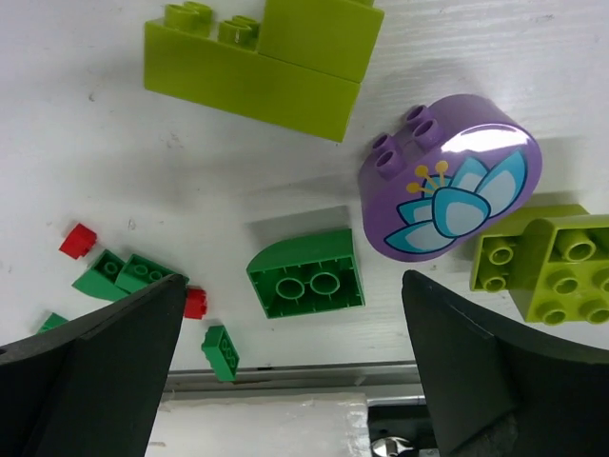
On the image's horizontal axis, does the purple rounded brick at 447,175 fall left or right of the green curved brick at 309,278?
Right

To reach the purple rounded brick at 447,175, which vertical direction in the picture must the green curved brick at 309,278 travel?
Up

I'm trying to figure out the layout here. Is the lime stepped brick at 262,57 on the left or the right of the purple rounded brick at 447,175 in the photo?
Left

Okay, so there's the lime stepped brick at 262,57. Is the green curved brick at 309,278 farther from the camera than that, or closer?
Farther

